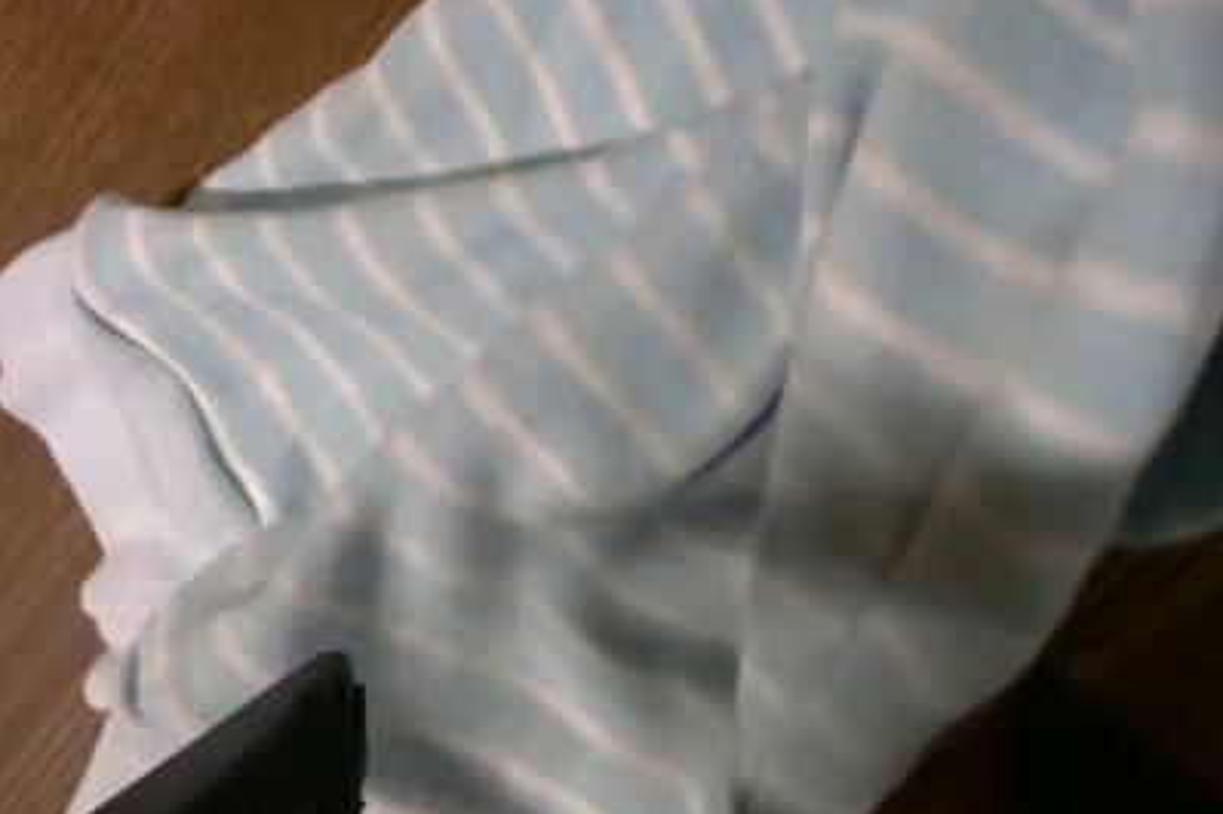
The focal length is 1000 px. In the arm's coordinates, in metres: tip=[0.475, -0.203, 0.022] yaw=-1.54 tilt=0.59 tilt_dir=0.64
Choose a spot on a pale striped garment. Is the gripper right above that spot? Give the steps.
Pale striped garment: pixel (594, 287)
Where the gripper would land: (736, 651)
Error right in the image ~ -0.015 m
Error up in the image ~ 0.040 m
Image right, in the arm's axes = (cos(yaw), sin(yaw)) = (cos(-1.54), sin(-1.54)) = (0.031, -1.000)
Image up, in the arm's axes = (-sin(yaw), cos(yaw)) = (1.000, 0.031)
Move = error right * image right + error up * image up = -0.015 * (0.031, -1.000) + 0.040 * (1.000, 0.031) = (0.040, 0.016) m
New position = tip + move = (0.475, -0.203) + (0.040, 0.016) = (0.515, -0.187) m
Distance to move = sqrt(0.040**2 + 0.016**2) = 0.043 m
Lined up (within 0.02 m)? 0.043 >= 0.02, so no
